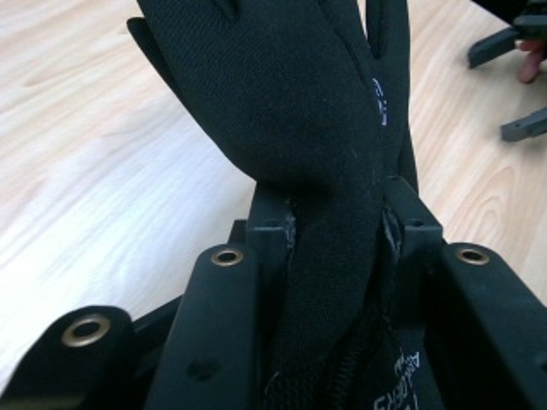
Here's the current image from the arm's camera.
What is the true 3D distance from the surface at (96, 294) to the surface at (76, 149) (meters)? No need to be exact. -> 0.09
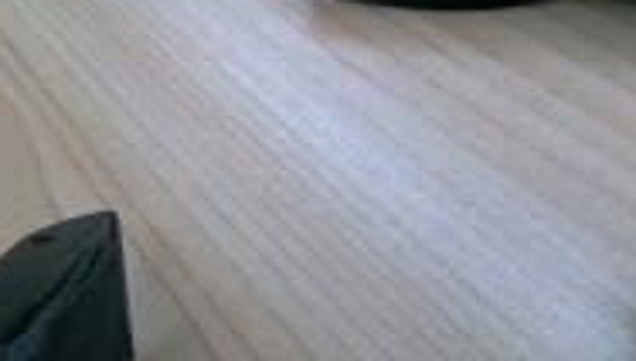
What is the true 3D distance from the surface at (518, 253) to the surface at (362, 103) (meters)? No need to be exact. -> 0.04
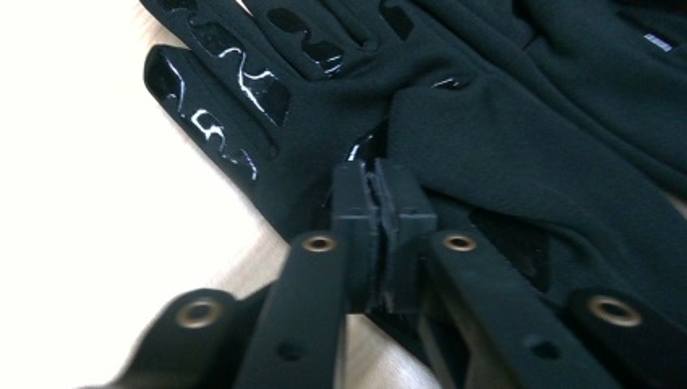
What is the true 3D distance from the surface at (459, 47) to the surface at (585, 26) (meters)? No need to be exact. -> 0.06
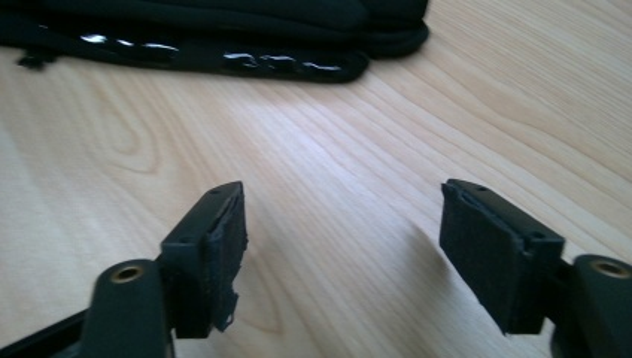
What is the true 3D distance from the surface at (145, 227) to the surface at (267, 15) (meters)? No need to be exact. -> 0.10
